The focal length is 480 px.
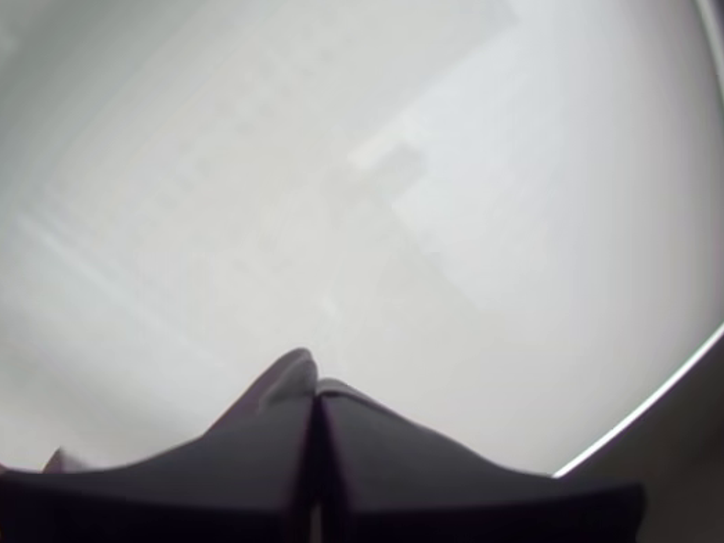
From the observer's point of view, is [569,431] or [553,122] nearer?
[553,122]

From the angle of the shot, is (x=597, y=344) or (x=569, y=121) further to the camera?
(x=597, y=344)

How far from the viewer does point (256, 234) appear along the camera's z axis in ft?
1.846

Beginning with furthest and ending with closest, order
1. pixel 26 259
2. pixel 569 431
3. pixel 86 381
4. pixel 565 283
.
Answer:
pixel 569 431, pixel 565 283, pixel 86 381, pixel 26 259

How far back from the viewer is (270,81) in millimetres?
484

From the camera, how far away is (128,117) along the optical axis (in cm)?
44.5

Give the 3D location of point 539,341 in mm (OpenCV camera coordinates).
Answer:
(325, 125, 826)

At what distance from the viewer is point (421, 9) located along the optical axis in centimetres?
49.8

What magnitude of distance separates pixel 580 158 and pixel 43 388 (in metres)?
0.863

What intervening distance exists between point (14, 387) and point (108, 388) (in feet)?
0.483

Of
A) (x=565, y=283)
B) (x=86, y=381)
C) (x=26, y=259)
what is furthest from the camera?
(x=565, y=283)

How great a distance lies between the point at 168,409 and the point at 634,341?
0.944 metres

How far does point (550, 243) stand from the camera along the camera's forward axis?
72.5 centimetres

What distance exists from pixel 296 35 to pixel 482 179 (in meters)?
0.312

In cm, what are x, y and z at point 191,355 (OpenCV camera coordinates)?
(-22.8, 11.3, 60.8)

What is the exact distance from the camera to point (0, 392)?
1.723ft

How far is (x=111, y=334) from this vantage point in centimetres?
55.3

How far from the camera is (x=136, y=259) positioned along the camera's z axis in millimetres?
522

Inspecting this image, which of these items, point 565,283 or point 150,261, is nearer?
point 150,261

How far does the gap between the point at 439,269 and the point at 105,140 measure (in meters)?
0.469

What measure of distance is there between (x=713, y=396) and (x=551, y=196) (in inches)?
44.69

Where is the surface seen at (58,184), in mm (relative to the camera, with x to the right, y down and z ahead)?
(-333, -99, 446)

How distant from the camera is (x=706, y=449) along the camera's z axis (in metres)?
1.355
